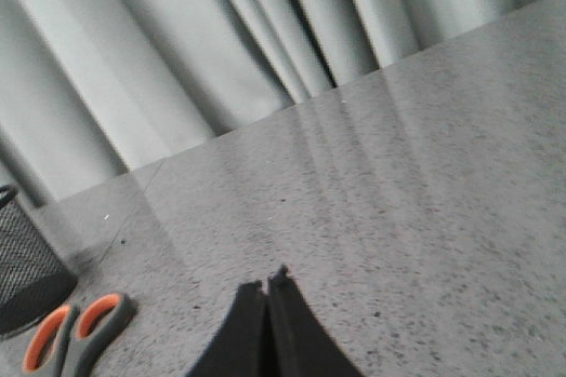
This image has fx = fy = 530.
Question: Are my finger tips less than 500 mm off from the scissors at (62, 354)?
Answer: Yes

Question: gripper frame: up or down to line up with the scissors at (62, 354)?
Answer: Down

